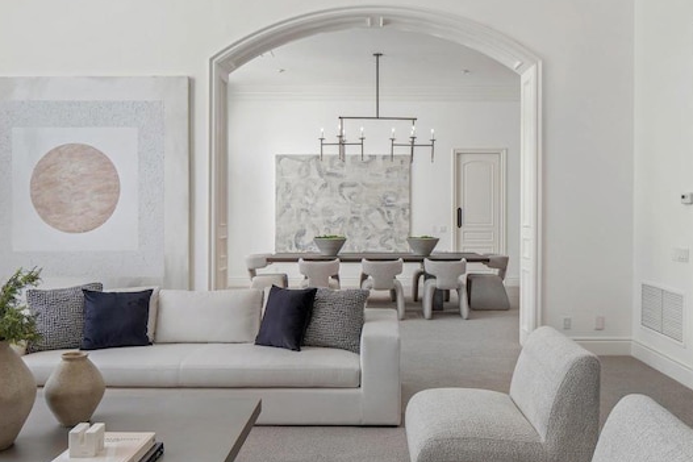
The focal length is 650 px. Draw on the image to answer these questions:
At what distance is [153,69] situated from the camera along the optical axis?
18.4 ft

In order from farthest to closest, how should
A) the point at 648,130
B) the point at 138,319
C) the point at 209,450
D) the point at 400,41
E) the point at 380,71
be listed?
the point at 380,71 > the point at 400,41 > the point at 648,130 > the point at 138,319 > the point at 209,450

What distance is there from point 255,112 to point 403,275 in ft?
12.0

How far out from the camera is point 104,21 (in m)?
5.60

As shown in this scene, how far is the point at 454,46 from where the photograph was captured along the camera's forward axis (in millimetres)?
8285

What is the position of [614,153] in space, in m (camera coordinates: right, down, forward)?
(2.34, -0.68, 5.61)

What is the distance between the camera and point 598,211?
18.4 ft

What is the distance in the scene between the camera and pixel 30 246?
18.4 feet

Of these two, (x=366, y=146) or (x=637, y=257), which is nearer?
(x=637, y=257)

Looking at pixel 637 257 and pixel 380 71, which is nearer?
pixel 637 257

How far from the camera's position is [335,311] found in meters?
4.12

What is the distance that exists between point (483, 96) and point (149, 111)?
6.53 metres

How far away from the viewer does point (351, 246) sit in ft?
35.1

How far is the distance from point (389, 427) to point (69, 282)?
8.43 feet

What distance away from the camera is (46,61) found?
5619 mm

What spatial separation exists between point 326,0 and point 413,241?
358 centimetres

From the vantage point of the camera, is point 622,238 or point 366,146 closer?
point 622,238

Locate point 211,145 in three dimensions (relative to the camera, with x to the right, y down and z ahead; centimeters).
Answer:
(-117, -74, 561)

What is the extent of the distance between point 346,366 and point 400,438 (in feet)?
1.67

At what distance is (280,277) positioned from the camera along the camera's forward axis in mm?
7140

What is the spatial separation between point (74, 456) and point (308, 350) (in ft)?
6.70

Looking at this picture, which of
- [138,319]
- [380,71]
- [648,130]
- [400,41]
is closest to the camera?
[138,319]

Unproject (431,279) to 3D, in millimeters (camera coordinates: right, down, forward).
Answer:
(1026, 584, 7757)
